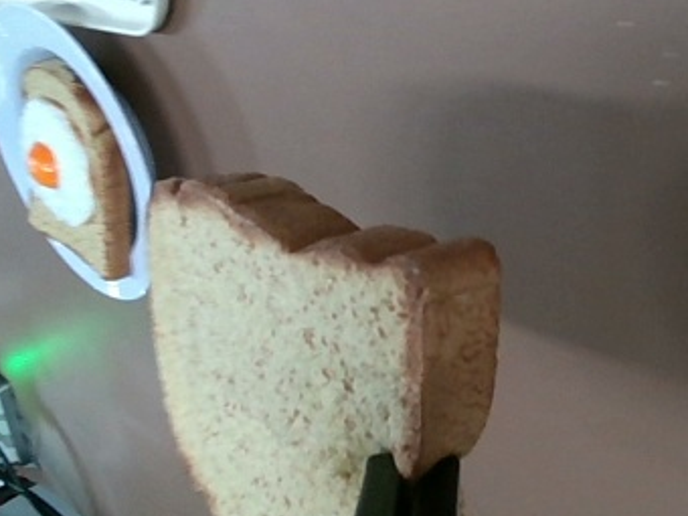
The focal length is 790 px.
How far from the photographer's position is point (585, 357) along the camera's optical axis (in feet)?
1.135

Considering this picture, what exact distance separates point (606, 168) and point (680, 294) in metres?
0.058

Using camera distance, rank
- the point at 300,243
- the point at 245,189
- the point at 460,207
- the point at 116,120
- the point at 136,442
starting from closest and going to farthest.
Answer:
the point at 300,243 < the point at 245,189 < the point at 460,207 < the point at 116,120 < the point at 136,442

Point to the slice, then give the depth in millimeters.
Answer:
[310,361], 176 millimeters

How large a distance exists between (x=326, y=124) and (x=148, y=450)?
0.530 m

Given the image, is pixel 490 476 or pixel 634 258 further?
pixel 490 476

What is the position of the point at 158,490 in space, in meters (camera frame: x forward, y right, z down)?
(0.869, -0.188, 0.241)

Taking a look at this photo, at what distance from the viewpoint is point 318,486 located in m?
0.184

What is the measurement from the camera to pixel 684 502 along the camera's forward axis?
0.340 meters

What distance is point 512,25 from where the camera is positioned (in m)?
0.298

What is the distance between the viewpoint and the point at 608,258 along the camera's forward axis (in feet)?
1.027

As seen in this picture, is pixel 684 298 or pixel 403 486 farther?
pixel 684 298

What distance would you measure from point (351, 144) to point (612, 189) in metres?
0.147

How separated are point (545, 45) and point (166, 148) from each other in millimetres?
313

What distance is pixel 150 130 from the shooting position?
543 millimetres

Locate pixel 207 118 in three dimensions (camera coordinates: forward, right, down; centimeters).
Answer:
(48.7, -8.1, -8.5)

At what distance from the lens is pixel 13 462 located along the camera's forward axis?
3.896 feet

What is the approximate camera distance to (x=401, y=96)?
1.179 feet
